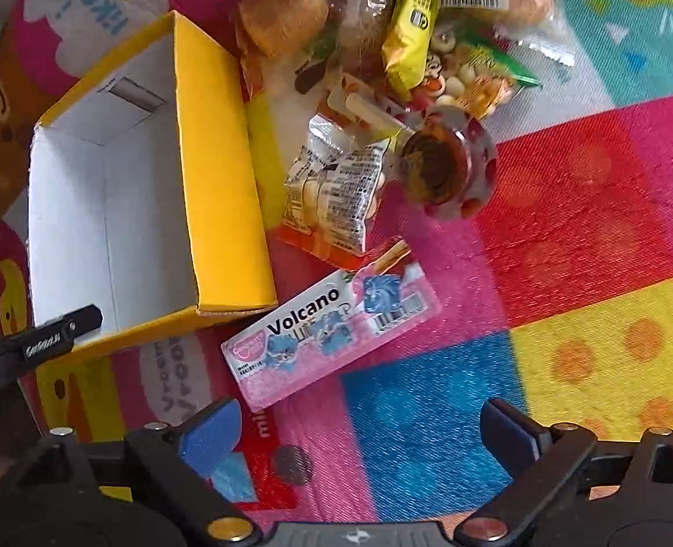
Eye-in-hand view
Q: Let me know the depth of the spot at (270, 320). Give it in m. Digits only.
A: 0.235
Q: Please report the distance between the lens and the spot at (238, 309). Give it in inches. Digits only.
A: 8.6
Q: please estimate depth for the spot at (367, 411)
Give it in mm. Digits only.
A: 235
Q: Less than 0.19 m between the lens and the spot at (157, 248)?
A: No
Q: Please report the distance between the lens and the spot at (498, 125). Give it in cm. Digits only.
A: 21.6
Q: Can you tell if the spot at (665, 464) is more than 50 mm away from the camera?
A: Yes
